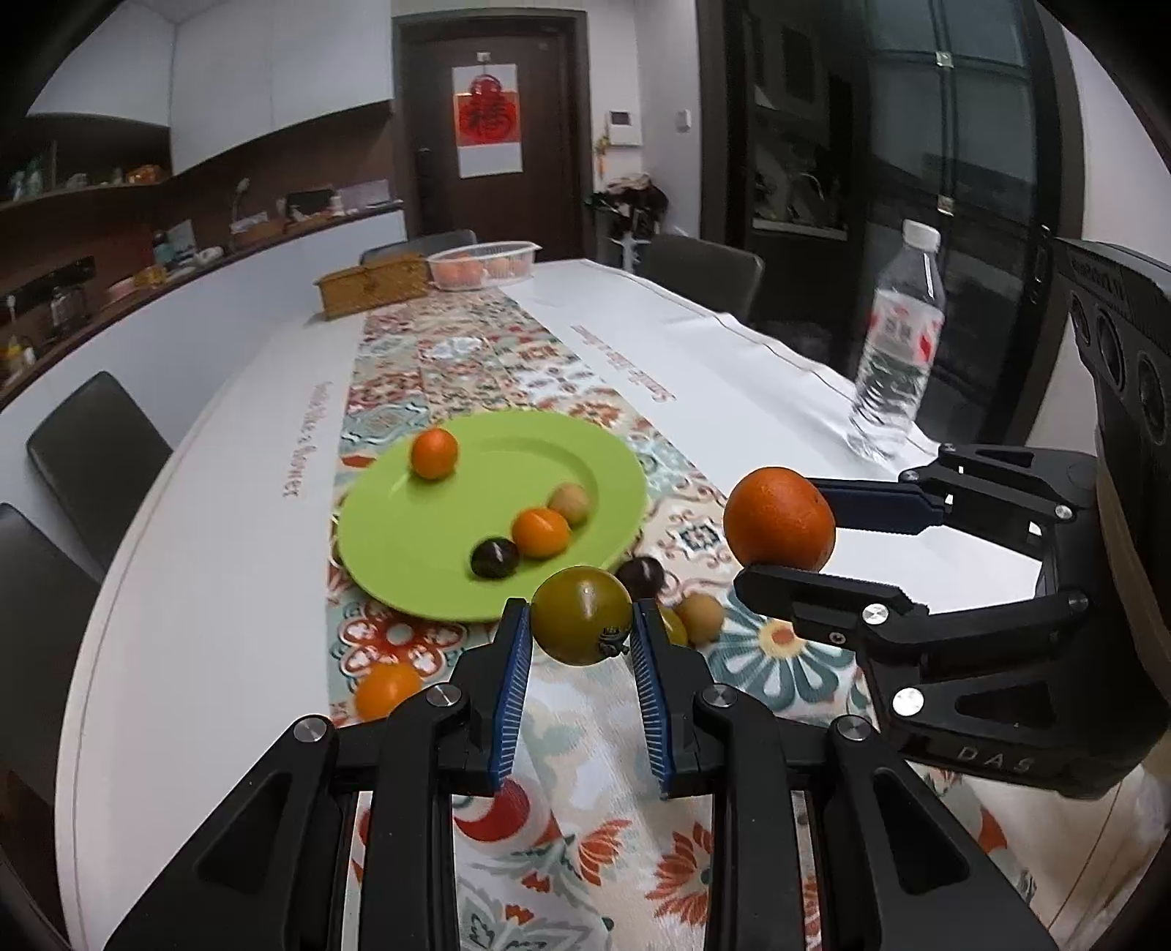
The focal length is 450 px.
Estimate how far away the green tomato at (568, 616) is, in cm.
12.0
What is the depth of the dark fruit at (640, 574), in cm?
25.9
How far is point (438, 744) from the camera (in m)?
0.069
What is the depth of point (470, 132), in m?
1.713
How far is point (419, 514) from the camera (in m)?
0.318
